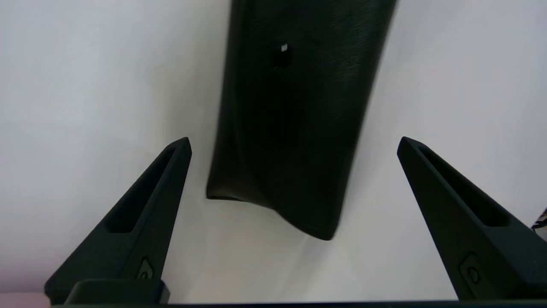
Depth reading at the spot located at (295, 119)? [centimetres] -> 11.8 centimeters
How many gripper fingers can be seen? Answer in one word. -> Two
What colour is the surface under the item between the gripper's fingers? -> White or pale grey
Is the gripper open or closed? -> It is open
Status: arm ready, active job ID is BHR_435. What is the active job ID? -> BHR_435
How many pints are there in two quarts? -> Four pints
